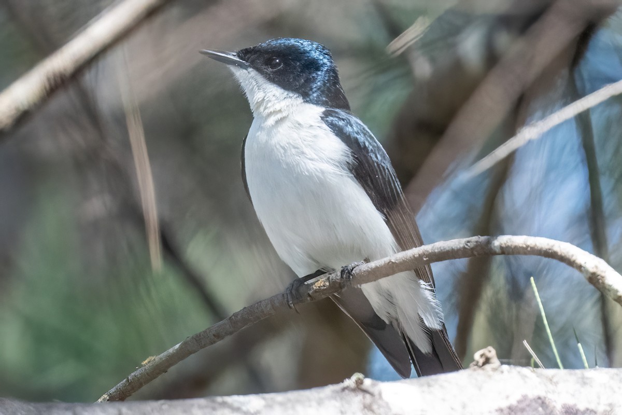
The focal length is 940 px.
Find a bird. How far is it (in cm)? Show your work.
Location: (335, 197)
Edge pixels: (255, 45), (429, 374)
Apparent span = √((429 − 255)² + (374 − 45)²) = 372 px
True span ≈ 13.7 cm
Distance = focal length × true span ÷ apparent span = 940 × 13.7 ÷ 372 = 34.6 cm
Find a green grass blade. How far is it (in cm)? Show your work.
Location: (546, 323)
Edge pixels: (531, 277), (561, 368)
Apparent span = √((561 − 531)² + (368 − 277)²) = 96 px
True span ≈ 3.2 cm
Distance = focal length × true span ÷ apparent span = 940 × 3.2 ÷ 96 = 31.3 cm
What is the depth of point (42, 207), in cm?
36.4
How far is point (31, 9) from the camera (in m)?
0.362
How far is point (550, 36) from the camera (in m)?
0.400
